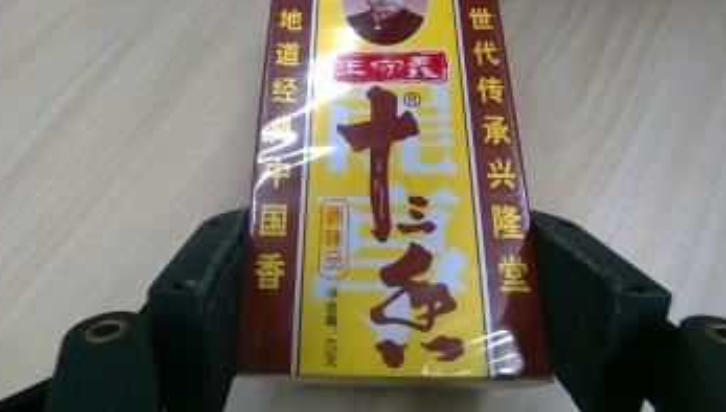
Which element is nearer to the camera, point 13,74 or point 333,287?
point 333,287

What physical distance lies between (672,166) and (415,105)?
0.317 feet

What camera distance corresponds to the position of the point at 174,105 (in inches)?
6.17

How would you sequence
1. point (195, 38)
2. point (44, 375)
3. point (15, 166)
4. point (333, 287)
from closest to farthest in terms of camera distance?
point (333, 287) → point (44, 375) → point (15, 166) → point (195, 38)

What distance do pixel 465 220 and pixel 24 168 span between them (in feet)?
0.49

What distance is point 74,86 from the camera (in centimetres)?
16.2

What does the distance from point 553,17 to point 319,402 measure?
15.2 cm

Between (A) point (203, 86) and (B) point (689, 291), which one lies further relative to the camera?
(A) point (203, 86)

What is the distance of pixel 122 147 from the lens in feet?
0.49

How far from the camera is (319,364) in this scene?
0.246 feet

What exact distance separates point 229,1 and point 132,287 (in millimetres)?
116

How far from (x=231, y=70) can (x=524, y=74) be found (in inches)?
4.04

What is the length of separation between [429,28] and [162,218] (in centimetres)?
9.7

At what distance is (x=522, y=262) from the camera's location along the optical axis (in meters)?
0.08

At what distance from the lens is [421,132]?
9.1cm

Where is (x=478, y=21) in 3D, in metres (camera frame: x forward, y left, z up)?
(0.101, -0.025, 0.040)

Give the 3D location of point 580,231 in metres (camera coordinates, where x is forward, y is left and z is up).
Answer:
(0.083, -0.039, -0.005)

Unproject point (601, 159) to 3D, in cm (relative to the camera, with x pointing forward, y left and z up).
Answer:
(14.3, -7.3, 1.4)

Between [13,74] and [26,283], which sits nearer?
[26,283]

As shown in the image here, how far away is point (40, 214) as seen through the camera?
141 millimetres

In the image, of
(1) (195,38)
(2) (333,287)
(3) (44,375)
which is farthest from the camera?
(1) (195,38)

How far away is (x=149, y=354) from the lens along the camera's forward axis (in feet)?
0.18

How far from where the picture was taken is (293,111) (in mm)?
92
